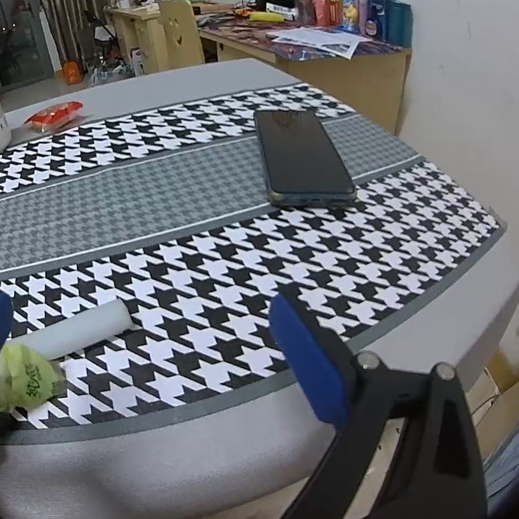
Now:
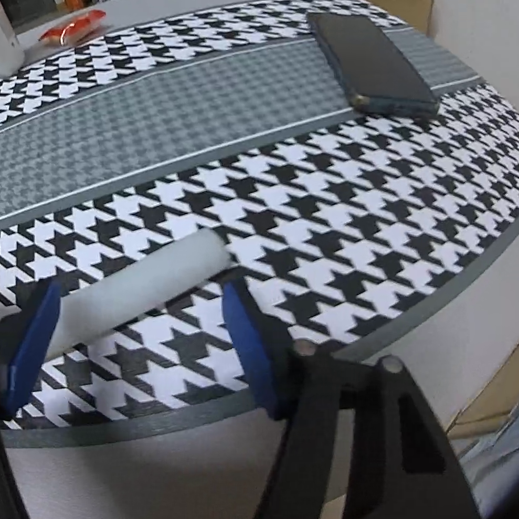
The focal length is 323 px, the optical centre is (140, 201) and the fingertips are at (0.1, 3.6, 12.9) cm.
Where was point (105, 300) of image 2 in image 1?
[40, 343]
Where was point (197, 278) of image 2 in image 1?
[106, 335]
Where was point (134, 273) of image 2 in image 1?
[62, 327]
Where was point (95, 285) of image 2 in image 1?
[35, 332]
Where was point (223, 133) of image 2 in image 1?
[152, 226]
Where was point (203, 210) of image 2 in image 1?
[124, 286]
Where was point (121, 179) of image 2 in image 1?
[67, 258]
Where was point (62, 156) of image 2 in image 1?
[28, 234]
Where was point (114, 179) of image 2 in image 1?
[63, 257]
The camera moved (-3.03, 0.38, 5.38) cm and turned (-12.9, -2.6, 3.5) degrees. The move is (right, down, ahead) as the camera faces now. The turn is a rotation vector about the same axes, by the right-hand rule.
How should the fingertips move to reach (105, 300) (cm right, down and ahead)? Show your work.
In image 1: (40, 343)
Lens distortion: too large to triangulate
Depth by eye ≈ 12.9 cm
Right of the camera = (x - centre x) * depth / focal length = (105 - 140) * 12.9 / 323 = -1.4 cm
Down from the camera = (y - centre y) * depth / focal length = (300 - 201) * 12.9 / 323 = 4.0 cm
From the fingertips = (right, down, depth) - fingertips = (-1.4, 4.0, 12.9) - (0.1, 3.6, 12.9) = (-1.5, 0.4, 0.0) cm
Would closing now pinch that exact spot? yes
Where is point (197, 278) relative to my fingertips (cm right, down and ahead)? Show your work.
In image 1: (106, 335)
Lens distortion: small
With the camera's turn undone = (106, 335) rotated by (12.9, 2.6, -3.5) degrees = (128, 257)
Shift in x = 128 - 197 = -69 px
Pixels from centre = 128 - 140 = -12 px
Depth = (focal length * move right - pixels from centre * move ahead) / shift = (323 * (-3.03) - (-12) * 5.38) / (-69) = (-978.69 - (-64.56)) / (-69) = -914.13 / (-69) = 13.2 cm
Right of the camera ≈ 2.4 cm
Down from the camera ≈ 3.3 cm
From the fingertips = (right, down, depth) - fingertips = (2.4, 3.3, 13.2) - (0.1, 3.6, 12.9) = (2.3, -0.3, 0.3) cm
Would closing now pinch that exact spot? maybe
